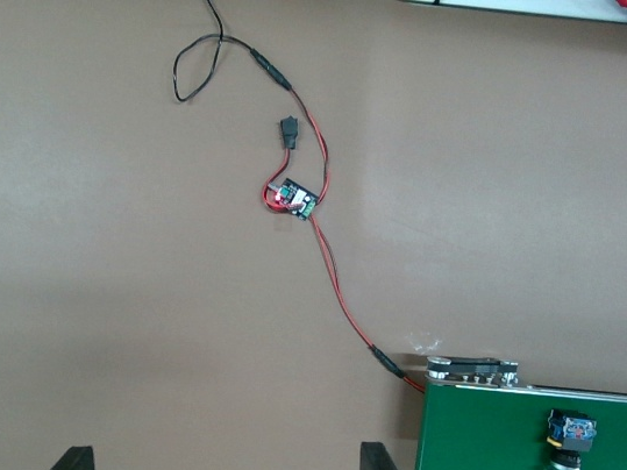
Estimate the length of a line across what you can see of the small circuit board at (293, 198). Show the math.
True size ≈ 5.9 cm
Edges: (273, 185), (312, 210)
Apparent size = √((312 − 273)² + (210 − 185)²) = 46 px
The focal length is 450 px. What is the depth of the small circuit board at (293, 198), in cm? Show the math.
Depth = focal length × true size ÷ apparent size = 450 × 5.9 ÷ 46 = 57.7 cm
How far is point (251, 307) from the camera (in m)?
0.593
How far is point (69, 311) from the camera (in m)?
0.595
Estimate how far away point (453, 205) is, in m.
0.577
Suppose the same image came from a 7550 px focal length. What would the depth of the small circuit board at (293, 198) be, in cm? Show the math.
Depth = focal length × true size ÷ apparent size = 7550 × 5.9 ÷ 46 = 968.4 cm
